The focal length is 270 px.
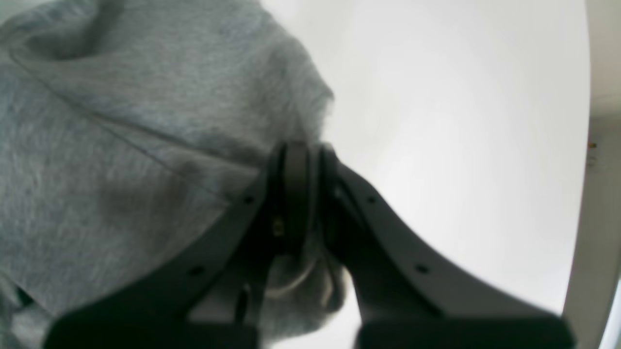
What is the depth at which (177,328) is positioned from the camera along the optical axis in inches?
1.56

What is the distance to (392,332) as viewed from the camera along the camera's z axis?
1.55 inches

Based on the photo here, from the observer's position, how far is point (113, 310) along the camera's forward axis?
1.90 inches

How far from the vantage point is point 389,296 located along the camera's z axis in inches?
2.57

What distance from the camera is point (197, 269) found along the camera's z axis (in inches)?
2.34

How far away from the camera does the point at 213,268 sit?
5.9 cm

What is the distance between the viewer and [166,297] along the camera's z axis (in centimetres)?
5.1

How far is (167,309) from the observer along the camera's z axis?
49 millimetres

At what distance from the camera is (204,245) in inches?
2.60
